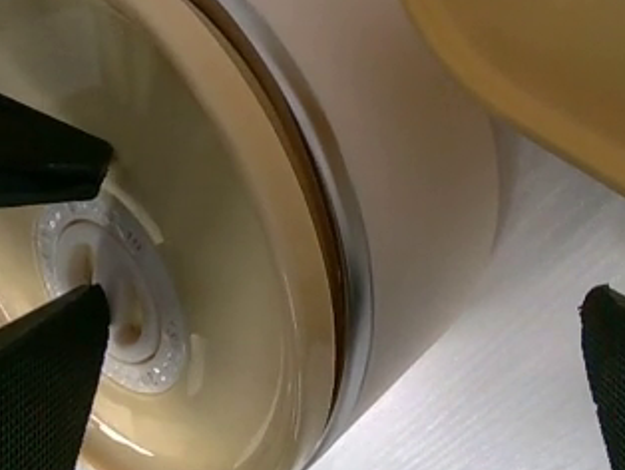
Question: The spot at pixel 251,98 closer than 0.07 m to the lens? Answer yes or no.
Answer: no

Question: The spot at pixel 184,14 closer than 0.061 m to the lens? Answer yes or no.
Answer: no

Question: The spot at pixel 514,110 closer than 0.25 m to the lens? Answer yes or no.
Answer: yes

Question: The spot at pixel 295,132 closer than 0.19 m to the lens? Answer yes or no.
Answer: yes

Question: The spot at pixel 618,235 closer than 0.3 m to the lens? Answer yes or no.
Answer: yes

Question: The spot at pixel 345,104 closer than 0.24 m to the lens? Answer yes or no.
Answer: yes

